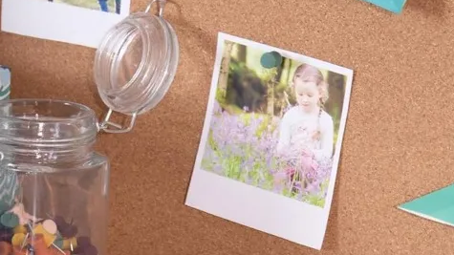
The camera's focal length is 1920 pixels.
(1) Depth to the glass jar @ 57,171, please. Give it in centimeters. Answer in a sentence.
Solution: Measured from the camera, the glass jar @ 57,171 is 112.8 cm away.
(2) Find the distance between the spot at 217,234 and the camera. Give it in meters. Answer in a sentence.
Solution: The distance from the camera to the spot at 217,234 is 1.168 m.
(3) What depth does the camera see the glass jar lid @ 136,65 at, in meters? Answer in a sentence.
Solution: The camera is separated from the glass jar lid @ 136,65 by 1.159 m.
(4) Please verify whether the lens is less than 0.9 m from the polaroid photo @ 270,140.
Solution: No.
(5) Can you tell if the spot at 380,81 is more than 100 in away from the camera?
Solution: No.
